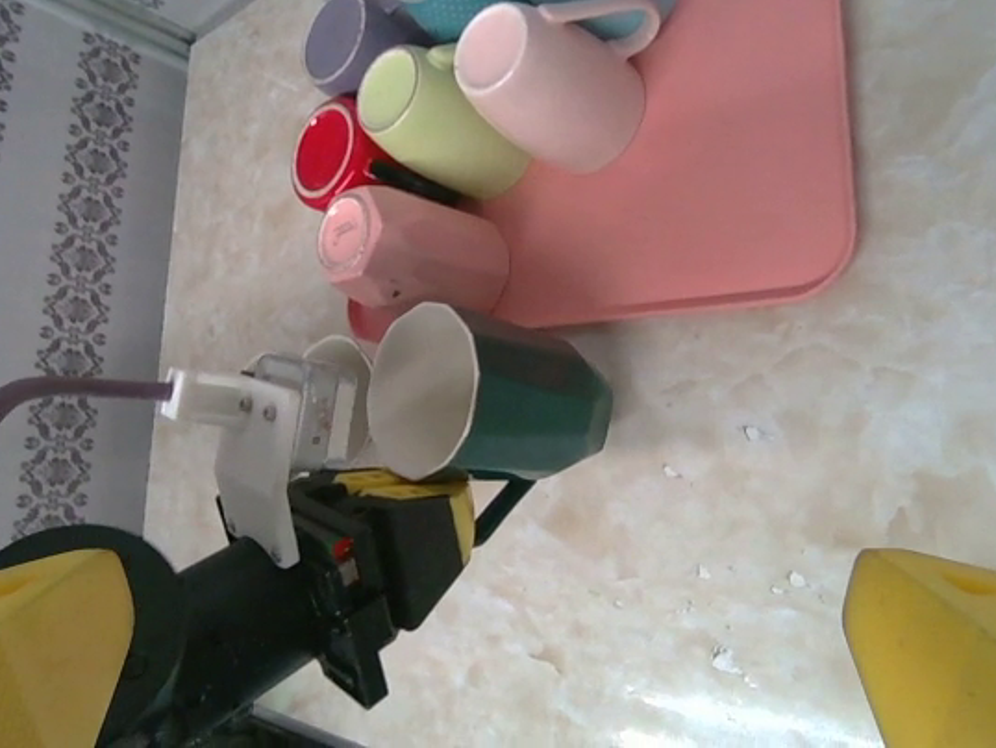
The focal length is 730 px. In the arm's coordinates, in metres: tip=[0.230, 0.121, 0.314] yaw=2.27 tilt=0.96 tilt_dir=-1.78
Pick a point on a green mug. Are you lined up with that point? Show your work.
Green mug: at (517, 400)
Where the gripper would land if lowered straight down: (940, 519)
Error right in the image ≈ -0.148 m
Error up in the image ≈ 0.055 m
Image right, in the arm's axes = (cos(yaw), sin(yaw)) = (cos(2.27), sin(2.27)) = (-0.644, 0.765)
Image up, in the arm's axes = (-sin(yaw), cos(yaw)) = (-0.765, -0.644)
Move = error right · image right + error up · image up = -0.148 · (-0.644, 0.765) + 0.055 · (-0.765, -0.644) = (0.053, -0.149) m
Goal = tip + move = (0.230, 0.121) + (0.053, -0.149) = (0.283, -0.028) m
Length of the move = √(0.053² + (-0.149)²) = 0.158 m
Lined up (within 0.02 m)? 0.158 ≥ 0.02, so no
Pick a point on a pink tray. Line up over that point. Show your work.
Pink tray: at (743, 137)
Where the gripper would land if lowered straight down: (940, 519)
Error right in the image ≈ -0.067 m
Error up in the image ≈ 0.204 m
Image right, in the arm's axes = (cos(yaw), sin(yaw)) = (cos(2.27), sin(2.27)) = (-0.644, 0.765)
Image up, in the arm's axes = (-sin(yaw), cos(yaw)) = (-0.765, -0.644)
Move = error right · image right + error up · image up = -0.067 · (-0.644, 0.765) + 0.204 · (-0.765, -0.644) = (-0.113, -0.183) m
Goal = tip + move = (0.230, 0.121) + (-0.113, -0.183) = (0.117, -0.062) m
Length of the move = √((-0.113)² + (-0.183)²) = 0.215 m
Lined up before moving (within 0.02 m)? 0.215 ≥ 0.02, so no
